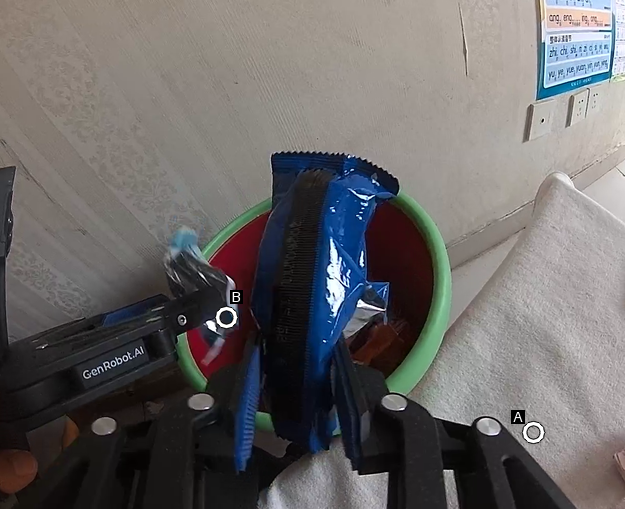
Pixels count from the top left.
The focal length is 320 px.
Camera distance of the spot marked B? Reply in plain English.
The depth is 17.8 centimeters.
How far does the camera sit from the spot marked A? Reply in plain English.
The depth is 15.9 centimeters.
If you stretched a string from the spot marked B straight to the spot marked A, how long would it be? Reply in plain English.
Roughly 22.9 centimeters in a straight line.
